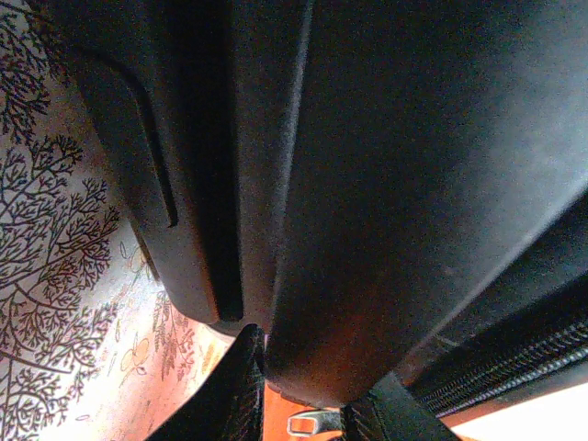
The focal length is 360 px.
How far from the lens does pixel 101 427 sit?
11.6 centimetres

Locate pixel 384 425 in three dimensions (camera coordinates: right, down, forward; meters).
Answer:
(0.013, 0.030, 0.051)

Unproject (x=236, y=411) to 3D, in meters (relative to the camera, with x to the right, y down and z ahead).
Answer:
(-0.009, 0.030, 0.055)

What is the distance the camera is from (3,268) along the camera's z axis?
2.60 inches

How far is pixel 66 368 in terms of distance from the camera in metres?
0.092

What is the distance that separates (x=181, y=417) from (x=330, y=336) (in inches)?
0.99

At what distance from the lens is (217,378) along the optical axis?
62 mm

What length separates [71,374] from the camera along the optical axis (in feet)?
0.308

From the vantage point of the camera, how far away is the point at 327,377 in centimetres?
6.2

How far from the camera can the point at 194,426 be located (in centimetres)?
5.0

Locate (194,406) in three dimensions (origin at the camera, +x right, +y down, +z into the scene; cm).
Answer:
(-1.5, 2.9, 5.4)

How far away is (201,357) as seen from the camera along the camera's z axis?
0.724 feet

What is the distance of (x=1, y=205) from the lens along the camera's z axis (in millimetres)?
62
